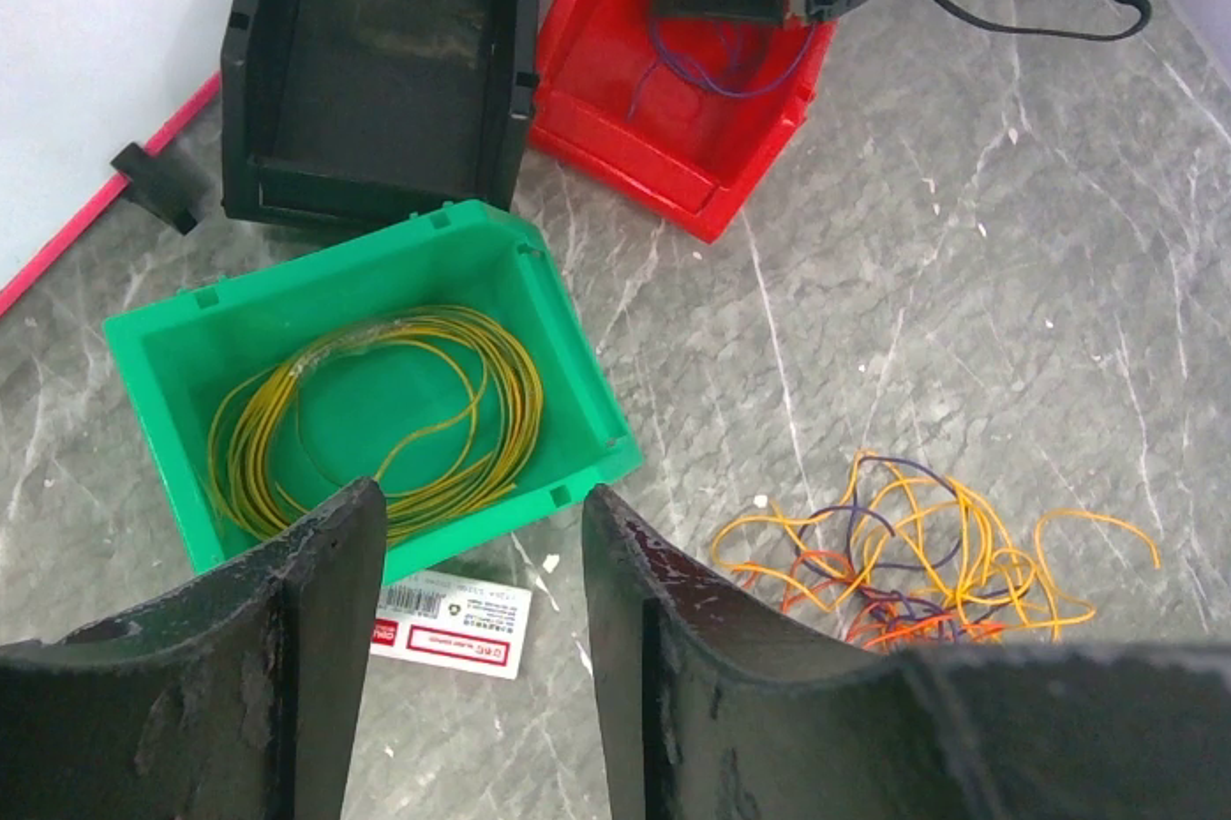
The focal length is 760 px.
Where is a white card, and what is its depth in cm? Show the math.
Location: (450, 621)
Opposite edges: (443, 665), (459, 577)
Apparent size = √((459 − 443)² + (665 − 577)²) = 89 px
Physical size ≈ 3.7 cm
Depth = focal length × physical size ÷ apparent size = 760 × 3.7 ÷ 89 = 31.6 cm
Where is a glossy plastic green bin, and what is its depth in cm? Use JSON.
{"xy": [466, 256], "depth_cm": 31.8}
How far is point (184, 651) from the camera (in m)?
0.067
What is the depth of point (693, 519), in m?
0.369
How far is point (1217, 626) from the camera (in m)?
0.422
